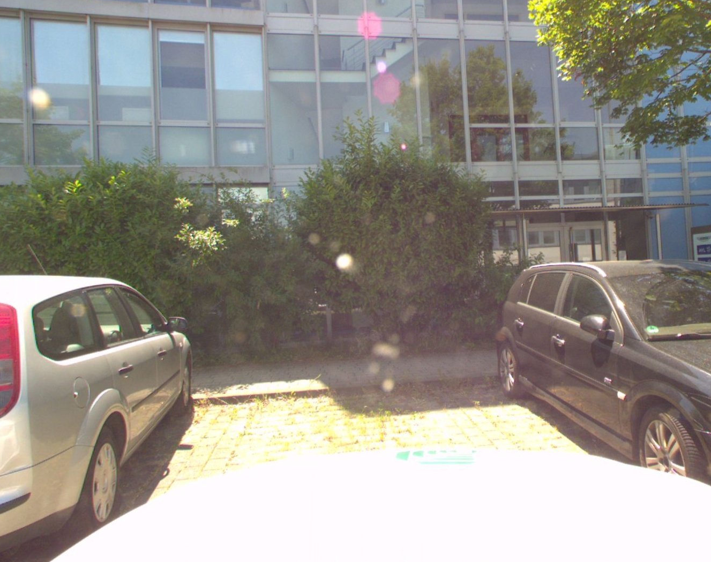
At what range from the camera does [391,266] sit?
840 cm

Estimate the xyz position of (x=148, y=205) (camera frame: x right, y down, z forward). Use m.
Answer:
(-2.96, -1.11, 8.16)

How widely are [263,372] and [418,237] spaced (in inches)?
122

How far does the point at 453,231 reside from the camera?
852 centimetres

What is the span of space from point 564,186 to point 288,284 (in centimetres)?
921

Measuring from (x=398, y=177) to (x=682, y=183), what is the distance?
9.03 m

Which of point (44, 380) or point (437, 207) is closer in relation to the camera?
point (44, 380)

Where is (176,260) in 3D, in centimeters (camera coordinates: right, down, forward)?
(-247, -31, 788)

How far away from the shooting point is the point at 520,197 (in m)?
12.7

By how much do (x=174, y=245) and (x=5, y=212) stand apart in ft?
7.34

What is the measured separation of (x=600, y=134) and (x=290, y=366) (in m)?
10.1

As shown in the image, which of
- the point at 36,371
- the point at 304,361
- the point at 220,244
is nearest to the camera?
the point at 36,371

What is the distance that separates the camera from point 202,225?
8.63m

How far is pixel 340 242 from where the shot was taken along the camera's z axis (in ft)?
27.2

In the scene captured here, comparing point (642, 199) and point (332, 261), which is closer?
point (332, 261)

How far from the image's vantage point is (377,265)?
8.31m

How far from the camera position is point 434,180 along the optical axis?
8.67 meters

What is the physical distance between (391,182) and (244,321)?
10.4 ft

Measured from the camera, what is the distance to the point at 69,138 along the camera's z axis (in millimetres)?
11938

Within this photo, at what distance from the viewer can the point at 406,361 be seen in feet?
25.7

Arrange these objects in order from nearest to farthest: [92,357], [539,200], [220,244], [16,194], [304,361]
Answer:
[92,357], [220,244], [304,361], [16,194], [539,200]

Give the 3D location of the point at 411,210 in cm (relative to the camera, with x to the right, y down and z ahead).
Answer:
(95, -113, 833)

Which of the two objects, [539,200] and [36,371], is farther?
[539,200]
